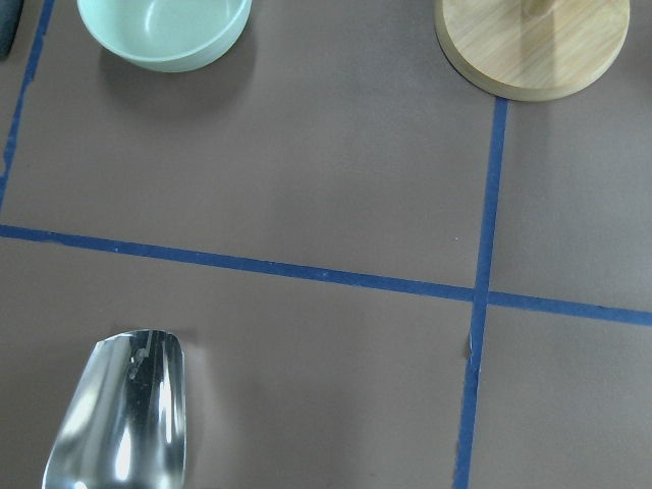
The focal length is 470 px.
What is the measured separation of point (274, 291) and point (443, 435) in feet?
0.538

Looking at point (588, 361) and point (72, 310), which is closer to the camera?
point (588, 361)

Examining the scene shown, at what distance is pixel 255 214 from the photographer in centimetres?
37.8

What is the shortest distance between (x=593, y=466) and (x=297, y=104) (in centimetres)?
35.1

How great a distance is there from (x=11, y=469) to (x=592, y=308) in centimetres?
46.2

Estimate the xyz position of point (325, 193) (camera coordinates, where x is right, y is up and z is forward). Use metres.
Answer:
(-0.001, 0.040, 0.376)

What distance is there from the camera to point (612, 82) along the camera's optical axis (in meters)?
0.372

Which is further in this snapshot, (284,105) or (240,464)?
(284,105)

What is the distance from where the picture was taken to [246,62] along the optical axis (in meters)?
0.397

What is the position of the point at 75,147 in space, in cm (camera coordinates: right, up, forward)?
(-21.2, 8.1, 39.7)

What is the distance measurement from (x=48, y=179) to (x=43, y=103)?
0.069 m

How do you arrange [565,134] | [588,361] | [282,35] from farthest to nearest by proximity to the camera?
[282,35] → [565,134] → [588,361]

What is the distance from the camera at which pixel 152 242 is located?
0.381 metres

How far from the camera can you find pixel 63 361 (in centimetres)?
37.4

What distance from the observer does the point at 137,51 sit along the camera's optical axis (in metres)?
0.381

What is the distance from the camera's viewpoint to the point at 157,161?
390 millimetres

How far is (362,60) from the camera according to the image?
39.0 cm

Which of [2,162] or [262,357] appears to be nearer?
[262,357]

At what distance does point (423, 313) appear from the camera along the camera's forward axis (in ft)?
1.170

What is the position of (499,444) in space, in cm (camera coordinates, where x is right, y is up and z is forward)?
(12.4, -14.6, 34.0)

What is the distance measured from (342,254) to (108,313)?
0.193m

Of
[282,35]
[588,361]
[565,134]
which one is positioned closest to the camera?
[588,361]

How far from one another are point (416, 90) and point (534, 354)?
0.224 metres
